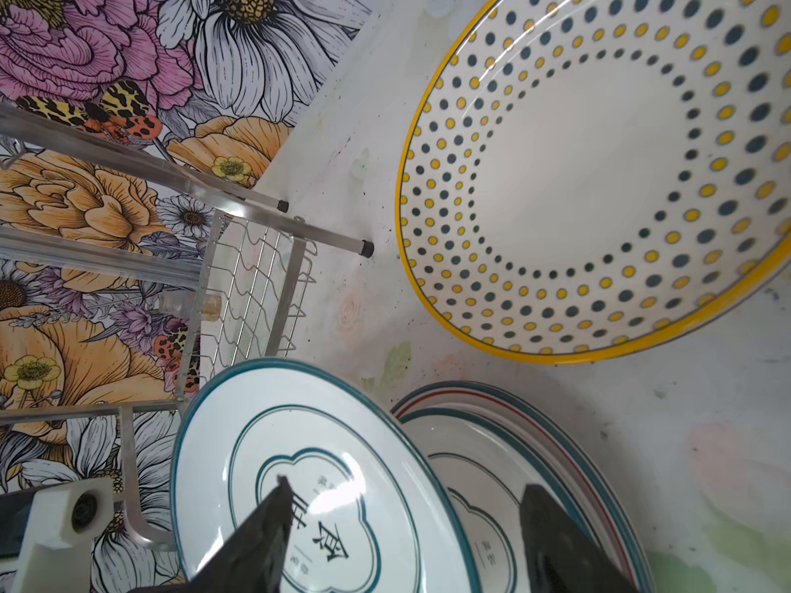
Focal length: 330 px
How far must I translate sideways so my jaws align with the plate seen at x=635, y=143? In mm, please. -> right 119 millimetres
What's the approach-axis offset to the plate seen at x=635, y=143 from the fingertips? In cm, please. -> 13.3 centimetres
